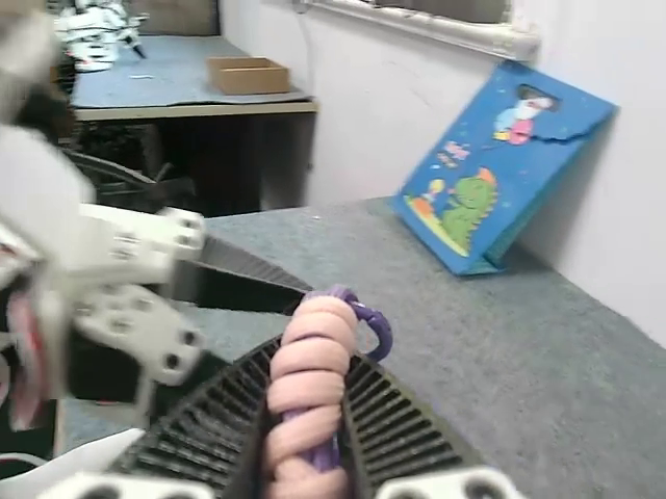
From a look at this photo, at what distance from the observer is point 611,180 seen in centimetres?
51.6

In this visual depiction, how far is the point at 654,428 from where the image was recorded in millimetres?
416

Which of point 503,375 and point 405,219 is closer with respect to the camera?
point 503,375

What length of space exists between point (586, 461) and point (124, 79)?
130.4 cm

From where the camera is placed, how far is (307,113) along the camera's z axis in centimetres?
114.8

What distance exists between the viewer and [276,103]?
1.143 metres

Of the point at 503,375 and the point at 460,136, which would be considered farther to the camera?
the point at 460,136

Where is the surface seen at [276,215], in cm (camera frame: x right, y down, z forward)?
(-7.5, -4.2, 68.8)

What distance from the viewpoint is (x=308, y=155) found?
1.188m

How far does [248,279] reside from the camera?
20.5 centimetres

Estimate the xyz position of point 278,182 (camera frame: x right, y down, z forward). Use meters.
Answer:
(-0.149, -0.187, 1.427)

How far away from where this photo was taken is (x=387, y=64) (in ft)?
2.680

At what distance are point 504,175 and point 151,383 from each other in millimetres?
511

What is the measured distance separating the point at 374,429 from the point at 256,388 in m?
0.026

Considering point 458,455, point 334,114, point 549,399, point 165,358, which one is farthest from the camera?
point 334,114

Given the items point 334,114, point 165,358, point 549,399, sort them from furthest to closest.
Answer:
point 334,114 > point 549,399 > point 165,358

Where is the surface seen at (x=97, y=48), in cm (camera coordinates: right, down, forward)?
(-72.9, -62.0, 149.9)

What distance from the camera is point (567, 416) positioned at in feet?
1.387

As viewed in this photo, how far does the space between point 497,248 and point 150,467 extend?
0.546m

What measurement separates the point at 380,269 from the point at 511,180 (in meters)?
0.188

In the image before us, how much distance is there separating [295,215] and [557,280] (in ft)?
1.182

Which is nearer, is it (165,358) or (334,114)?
(165,358)

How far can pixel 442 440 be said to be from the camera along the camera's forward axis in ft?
0.288
